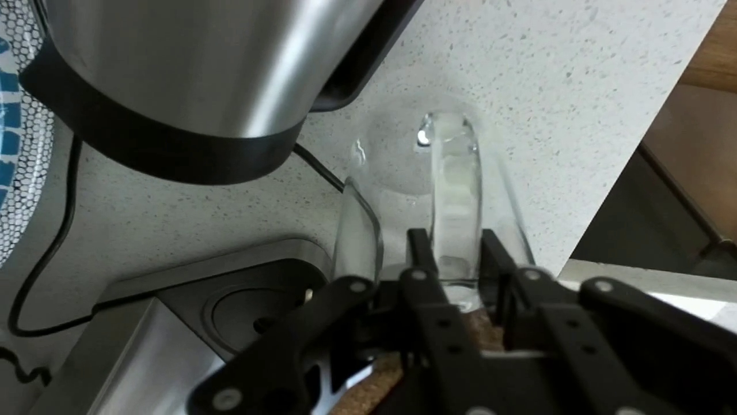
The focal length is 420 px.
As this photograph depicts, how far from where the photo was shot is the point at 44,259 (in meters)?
0.357

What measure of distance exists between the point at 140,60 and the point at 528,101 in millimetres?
251

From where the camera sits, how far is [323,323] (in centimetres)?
10.2

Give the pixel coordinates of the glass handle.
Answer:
[456, 184]

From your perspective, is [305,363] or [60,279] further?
[60,279]

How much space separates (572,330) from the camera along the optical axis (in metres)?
0.095

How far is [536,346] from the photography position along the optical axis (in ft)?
0.335

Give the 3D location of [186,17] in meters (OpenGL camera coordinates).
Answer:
(-0.069, 0.071, -0.158)

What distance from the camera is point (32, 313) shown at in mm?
491

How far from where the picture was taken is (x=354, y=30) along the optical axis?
0.659ft

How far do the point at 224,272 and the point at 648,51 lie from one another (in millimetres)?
373

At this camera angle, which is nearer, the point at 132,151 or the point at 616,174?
the point at 132,151

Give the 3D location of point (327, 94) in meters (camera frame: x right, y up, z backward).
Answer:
(-0.029, 0.077, -0.282)

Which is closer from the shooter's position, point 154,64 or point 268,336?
point 268,336

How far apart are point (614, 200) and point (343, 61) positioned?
53.0 centimetres

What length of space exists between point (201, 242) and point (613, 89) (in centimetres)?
37.2

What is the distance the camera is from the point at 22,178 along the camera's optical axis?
0.320 meters

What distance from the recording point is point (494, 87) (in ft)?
0.998
